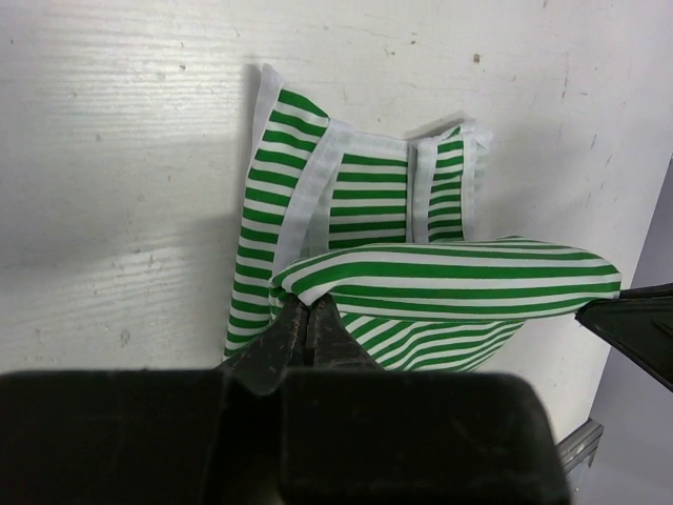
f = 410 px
Q: Check whether the distance from the camera to the straps near <431, 189> exceeds 60 cm. Answer yes or no.
A: no
Q: Check whether the distance from the camera to pixel <202, 484> exceeds 2 cm. Answer yes or no.
A: yes
Q: Check whether the distance from the camera to pixel <85, 97> exceeds 30 cm. Answer yes or no.
A: no
Q: Check whether the distance from the camera to pixel <29, 351> exceeds 40 cm. Answer yes or no.
A: no
Q: Check whether the distance from the camera to pixel <620, 388> exceeds 100 cm. Answer yes or no.
A: no
Q: Check whether the distance from the camera to pixel <160, 312> exceeds 37 cm. Answer yes or no.
A: no
